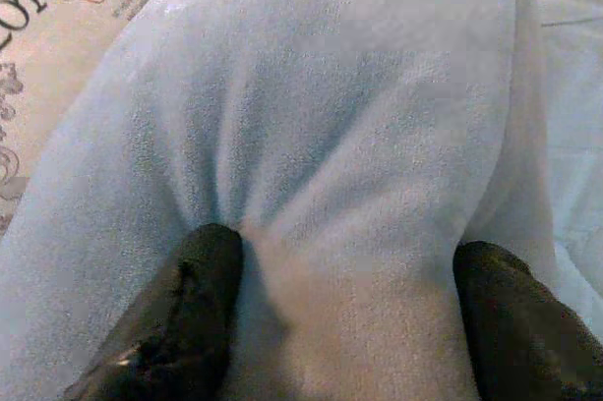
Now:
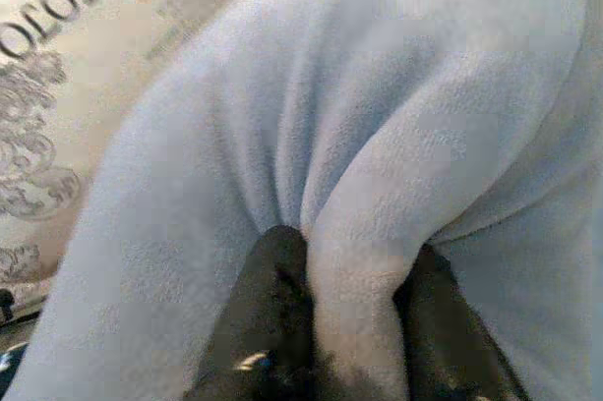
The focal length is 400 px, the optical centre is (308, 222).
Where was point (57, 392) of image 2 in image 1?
out of view
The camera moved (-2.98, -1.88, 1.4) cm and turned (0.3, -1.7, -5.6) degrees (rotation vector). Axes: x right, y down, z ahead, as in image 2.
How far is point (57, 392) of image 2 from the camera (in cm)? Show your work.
Match in image 1: out of view, so can't triangulate
Depth ≈ 8.2 cm
